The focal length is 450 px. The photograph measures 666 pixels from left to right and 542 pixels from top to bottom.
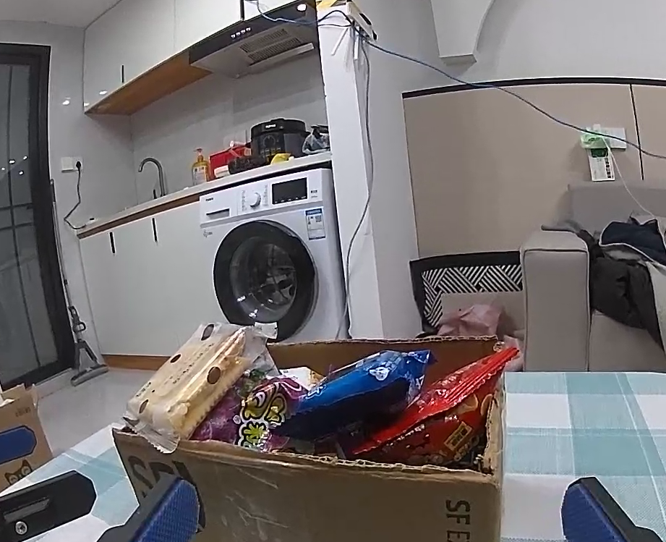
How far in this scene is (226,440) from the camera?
194mm

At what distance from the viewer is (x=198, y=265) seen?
2.06m

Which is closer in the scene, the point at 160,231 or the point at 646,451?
the point at 646,451

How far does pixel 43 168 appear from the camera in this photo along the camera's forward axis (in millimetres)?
2291

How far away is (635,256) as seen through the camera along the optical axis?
112.5 centimetres

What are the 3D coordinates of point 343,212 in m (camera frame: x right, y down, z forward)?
(0.040, -0.245, 1.846)

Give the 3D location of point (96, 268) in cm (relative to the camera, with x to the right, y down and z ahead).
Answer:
(-144.4, -7.4, 244.9)

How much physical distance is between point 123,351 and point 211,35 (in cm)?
184.6

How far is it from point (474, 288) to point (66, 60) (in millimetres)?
2933

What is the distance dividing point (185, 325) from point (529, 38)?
2.37 meters

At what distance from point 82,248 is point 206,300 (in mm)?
1106

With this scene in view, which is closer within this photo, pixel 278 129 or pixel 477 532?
pixel 477 532

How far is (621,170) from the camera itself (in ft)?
6.32

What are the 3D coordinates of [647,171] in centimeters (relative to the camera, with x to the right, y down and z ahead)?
(159.4, -60.6, 186.0)

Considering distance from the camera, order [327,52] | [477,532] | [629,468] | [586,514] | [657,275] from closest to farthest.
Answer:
[586,514]
[477,532]
[629,468]
[657,275]
[327,52]

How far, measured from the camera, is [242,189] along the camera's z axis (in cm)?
176.9

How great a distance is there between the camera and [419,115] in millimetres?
2341

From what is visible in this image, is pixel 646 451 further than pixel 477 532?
Yes

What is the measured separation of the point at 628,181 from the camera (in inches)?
73.28

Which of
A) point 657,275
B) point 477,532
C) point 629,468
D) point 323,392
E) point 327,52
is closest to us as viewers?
point 477,532

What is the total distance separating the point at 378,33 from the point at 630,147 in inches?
54.30

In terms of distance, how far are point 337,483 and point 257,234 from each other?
1624mm

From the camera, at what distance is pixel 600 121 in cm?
193.0
